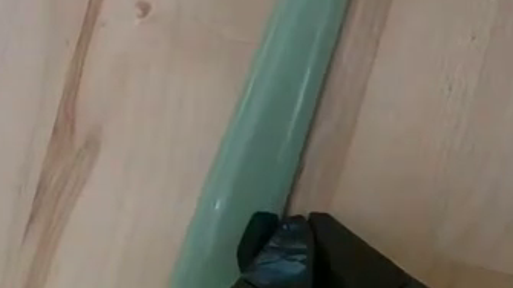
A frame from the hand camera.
What distance is there between the spot at (227, 252) and the green-handled knife at (281, 92)? Tell me briefly. Estimated: 3.4 centimetres.
Need depth of the spot at (259, 236) from the camera. Tell me briefly. Close to 10.1 centimetres.
How far is the green-handled knife at (281, 92) from me, looking through this camera? Tell me briefly. Roughly 10.1 centimetres from the viewpoint.
Tell me the distance from the viewpoint to the spot at (62, 153). Tell me briefly. About 11.4 centimetres from the camera.
How far is the spot at (130, 168) from the spot at (407, 22)? Tell me briefly. Around 6.6 centimetres.
